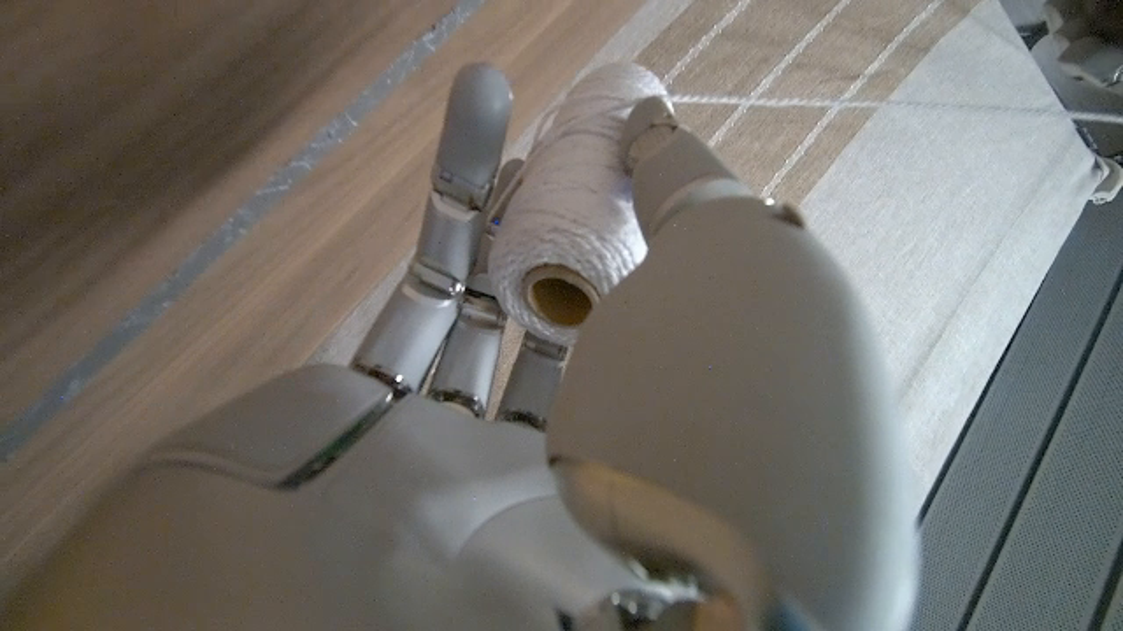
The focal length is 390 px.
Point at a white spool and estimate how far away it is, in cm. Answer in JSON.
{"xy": [567, 251], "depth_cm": 10.1}
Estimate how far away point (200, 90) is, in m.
0.154
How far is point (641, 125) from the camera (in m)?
0.108
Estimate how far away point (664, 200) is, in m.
0.084
